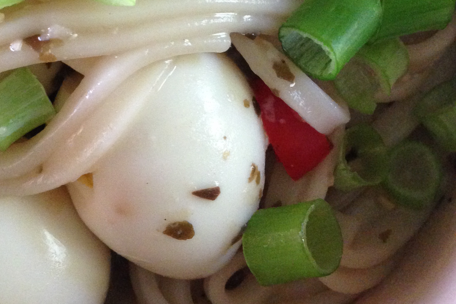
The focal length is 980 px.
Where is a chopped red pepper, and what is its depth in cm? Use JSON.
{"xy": [289, 133], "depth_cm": 12.9}
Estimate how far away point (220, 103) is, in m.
0.122
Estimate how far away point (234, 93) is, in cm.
12.4
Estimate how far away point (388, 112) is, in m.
0.134
